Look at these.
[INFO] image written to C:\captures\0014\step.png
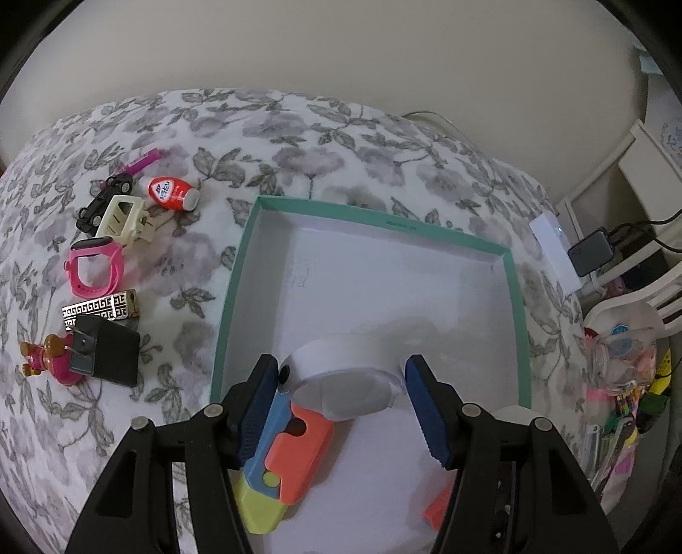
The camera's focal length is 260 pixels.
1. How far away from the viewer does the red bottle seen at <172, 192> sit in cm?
about 17.8 cm
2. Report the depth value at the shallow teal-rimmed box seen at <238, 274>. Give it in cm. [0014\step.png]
about 15.9 cm
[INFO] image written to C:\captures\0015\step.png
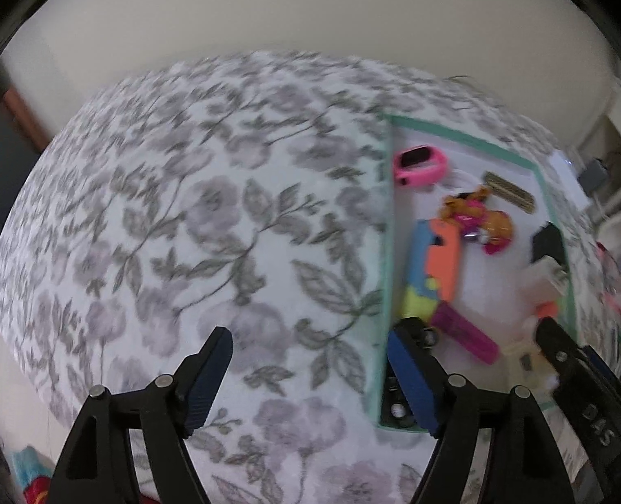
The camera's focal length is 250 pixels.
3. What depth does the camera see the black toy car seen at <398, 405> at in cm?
about 12.8 cm
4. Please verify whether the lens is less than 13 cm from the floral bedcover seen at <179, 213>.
nope
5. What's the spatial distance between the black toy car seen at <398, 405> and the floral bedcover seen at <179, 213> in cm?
about 25.0 cm
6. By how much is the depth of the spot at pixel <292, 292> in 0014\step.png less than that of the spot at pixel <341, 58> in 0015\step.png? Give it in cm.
16.9 cm
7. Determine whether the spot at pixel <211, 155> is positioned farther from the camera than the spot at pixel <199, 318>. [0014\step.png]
yep
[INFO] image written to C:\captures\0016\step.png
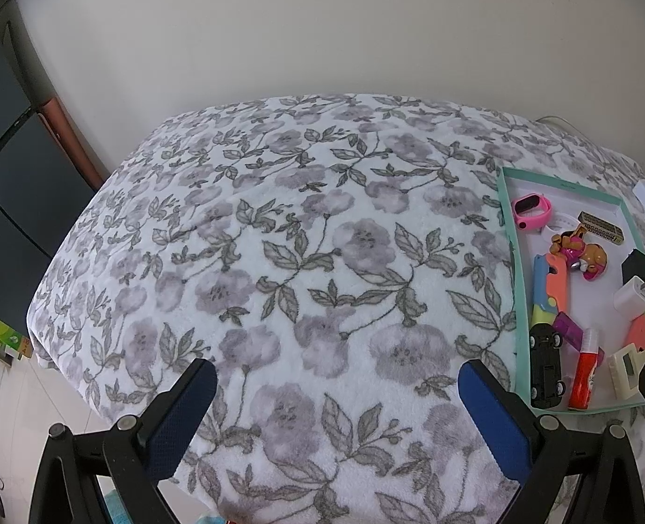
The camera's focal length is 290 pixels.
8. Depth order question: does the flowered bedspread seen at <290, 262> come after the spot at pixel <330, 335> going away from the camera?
yep
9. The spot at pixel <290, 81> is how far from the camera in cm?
about 57.1 cm
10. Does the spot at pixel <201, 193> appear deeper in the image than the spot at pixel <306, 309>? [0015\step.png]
yep
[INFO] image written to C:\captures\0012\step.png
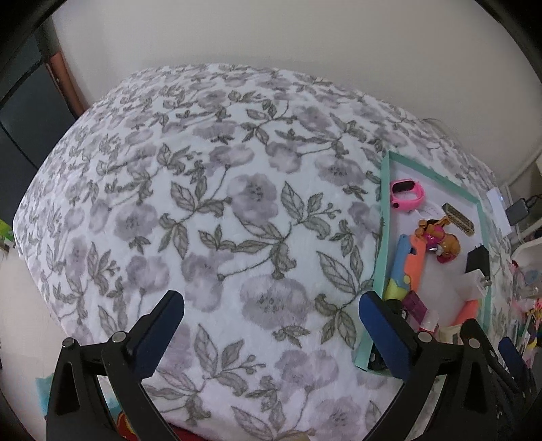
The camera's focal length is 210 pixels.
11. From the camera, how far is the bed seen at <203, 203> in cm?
about 25.0 cm
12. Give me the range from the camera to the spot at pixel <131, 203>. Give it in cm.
about 24.9 cm
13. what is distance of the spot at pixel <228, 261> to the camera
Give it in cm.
about 22.2 cm
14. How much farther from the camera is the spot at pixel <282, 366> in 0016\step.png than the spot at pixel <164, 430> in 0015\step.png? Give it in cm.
20.3 cm
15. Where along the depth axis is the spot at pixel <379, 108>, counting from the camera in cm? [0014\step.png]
about 32.8 cm
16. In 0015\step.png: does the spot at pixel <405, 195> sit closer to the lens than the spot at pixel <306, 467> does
nope
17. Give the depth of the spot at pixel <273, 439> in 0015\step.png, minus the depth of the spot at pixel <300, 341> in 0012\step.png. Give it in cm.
-4.5 cm
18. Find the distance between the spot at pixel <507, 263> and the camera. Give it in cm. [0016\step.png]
about 26.2 cm
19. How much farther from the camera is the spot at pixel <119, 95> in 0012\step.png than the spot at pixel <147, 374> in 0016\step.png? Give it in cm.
13.6 cm
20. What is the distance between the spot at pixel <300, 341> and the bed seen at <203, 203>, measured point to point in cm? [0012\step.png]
about 19.5 cm
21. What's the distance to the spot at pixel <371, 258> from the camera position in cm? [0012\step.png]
about 22.5 cm
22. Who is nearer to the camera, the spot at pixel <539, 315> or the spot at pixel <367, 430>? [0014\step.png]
the spot at pixel <367, 430>
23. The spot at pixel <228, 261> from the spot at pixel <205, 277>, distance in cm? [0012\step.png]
about 3.1 cm
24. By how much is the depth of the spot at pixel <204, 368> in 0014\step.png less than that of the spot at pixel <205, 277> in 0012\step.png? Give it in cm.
5.9 cm
